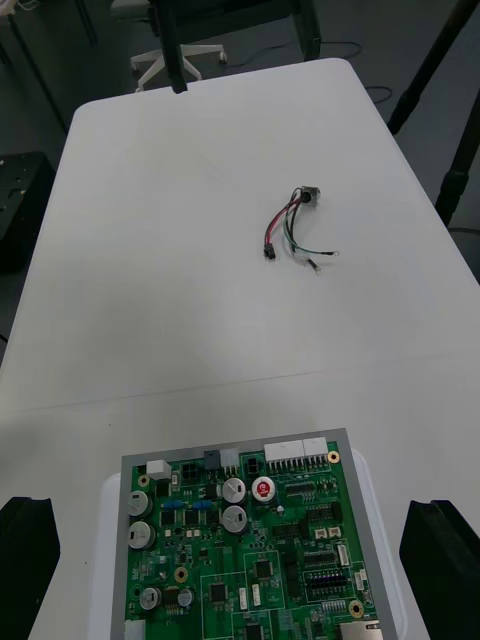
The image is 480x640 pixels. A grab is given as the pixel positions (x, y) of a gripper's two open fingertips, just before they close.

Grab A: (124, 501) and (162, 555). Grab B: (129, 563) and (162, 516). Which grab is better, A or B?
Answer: B

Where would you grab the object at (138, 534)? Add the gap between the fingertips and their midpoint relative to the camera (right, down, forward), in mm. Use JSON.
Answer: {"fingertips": [[103, 547], [182, 522]], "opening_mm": 64, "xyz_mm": [-71, 166, 302]}

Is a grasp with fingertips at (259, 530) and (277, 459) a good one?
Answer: Yes

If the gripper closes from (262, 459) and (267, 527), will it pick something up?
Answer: Yes

